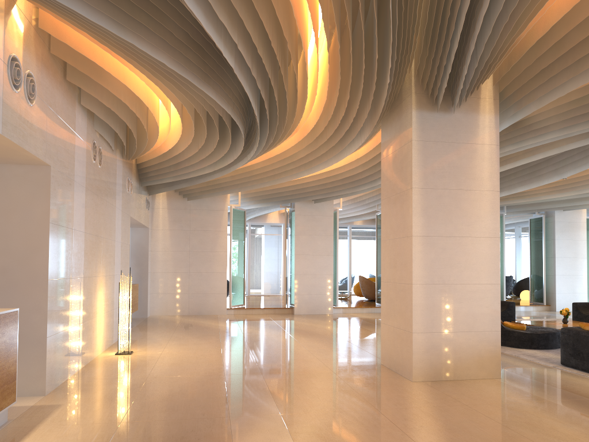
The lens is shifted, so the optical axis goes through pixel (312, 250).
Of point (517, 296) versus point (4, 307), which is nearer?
point (4, 307)

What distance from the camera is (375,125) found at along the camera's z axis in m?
7.30

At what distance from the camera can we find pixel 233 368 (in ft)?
24.2

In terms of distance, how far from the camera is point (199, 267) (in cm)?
1572

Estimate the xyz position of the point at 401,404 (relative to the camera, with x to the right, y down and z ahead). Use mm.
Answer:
(959, 1646, 5462)

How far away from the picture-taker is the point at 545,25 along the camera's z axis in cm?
533

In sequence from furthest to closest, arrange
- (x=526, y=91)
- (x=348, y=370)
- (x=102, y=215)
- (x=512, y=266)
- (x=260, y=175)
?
(x=512, y=266) → (x=260, y=175) → (x=102, y=215) → (x=348, y=370) → (x=526, y=91)

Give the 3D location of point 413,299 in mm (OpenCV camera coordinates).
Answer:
(1304, 633, 6580)

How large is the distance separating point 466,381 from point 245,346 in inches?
169

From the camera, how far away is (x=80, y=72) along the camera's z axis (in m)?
6.56

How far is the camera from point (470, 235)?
22.2 feet

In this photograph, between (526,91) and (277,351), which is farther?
(277,351)

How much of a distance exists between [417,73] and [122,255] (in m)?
6.96

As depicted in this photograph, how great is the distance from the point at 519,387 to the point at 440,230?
7.12 ft

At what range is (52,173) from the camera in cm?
586

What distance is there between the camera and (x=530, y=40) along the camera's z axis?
5.67m

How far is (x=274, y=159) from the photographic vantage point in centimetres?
1154

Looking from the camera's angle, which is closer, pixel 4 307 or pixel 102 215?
pixel 4 307

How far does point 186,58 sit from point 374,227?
64.5 feet

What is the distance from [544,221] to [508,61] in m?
13.2

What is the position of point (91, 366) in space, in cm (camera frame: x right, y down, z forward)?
(-321, 169, 742)

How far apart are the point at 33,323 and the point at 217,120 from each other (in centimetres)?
411

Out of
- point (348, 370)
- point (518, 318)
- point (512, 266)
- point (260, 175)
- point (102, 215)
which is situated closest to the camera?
point (348, 370)
